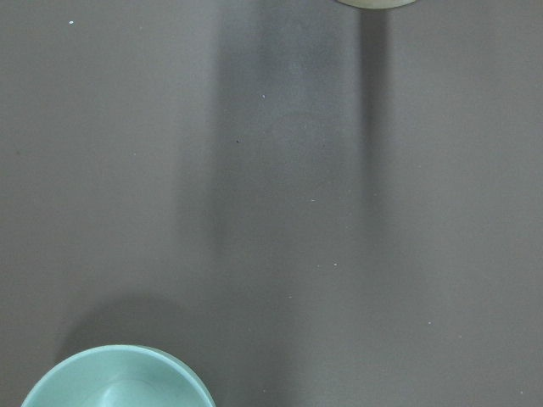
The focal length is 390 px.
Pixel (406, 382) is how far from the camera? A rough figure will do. 29 centimeters
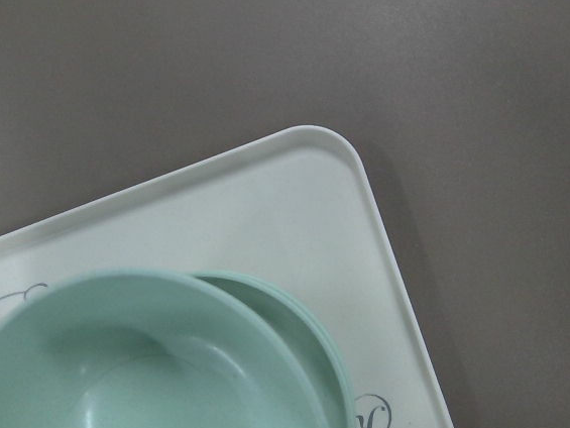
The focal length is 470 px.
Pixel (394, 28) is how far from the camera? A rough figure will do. 28 centimeters
